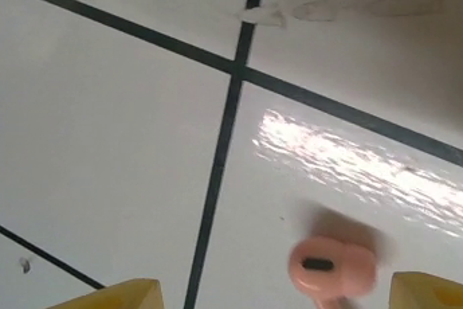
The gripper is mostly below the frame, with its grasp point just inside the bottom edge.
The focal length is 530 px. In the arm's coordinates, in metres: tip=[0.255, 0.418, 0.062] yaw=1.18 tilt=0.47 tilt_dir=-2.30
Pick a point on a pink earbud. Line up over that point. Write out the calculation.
Pink earbud: at (330, 270)
Going straight down, the gripper lands at: (352, 190)
Gap right in the image: about -0.003 m
Gap up in the image: about -0.017 m
Image right, in the arm's axes = (cos(yaw), sin(yaw)) = (cos(1.18), sin(1.18)) = (0.381, 0.925)
Image up, in the arm's axes = (-sin(yaw), cos(yaw)) = (-0.925, 0.381)
Move = gap right * image right + gap up * image up = -0.003 * (0.381, 0.925) + (-0.017) * (-0.925, 0.381) = (0.015, -0.009) m
New position = tip + move = (0.255, 0.418) + (0.015, -0.009) = (0.270, 0.409) m
Length of the move = sqrt(0.015^2 + (-0.009)^2) = 0.017 m
Lined up before the move (within 0.02 m)? 0.017 < 0.02, so yes
